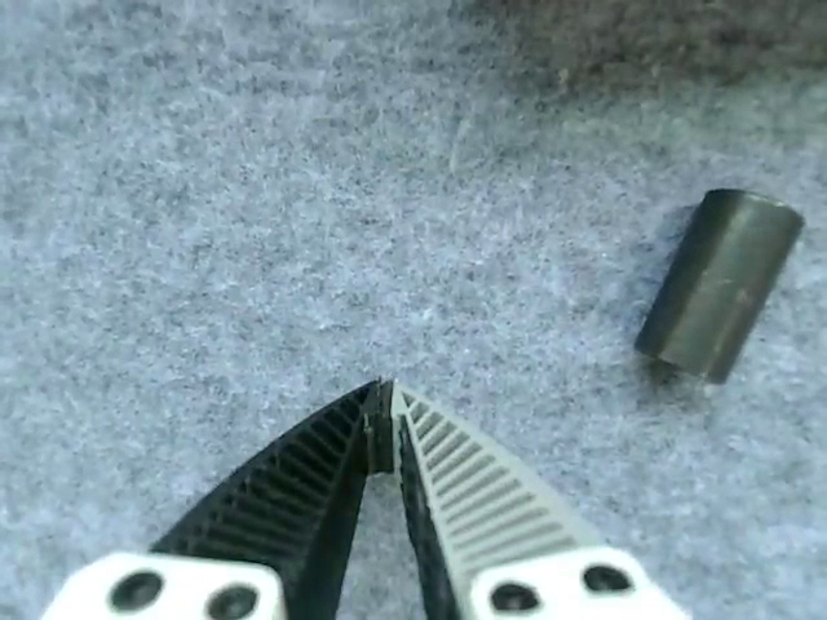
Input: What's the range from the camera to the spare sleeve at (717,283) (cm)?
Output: 10.2 centimetres.
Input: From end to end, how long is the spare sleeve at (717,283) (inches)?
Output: 1.3 inches.
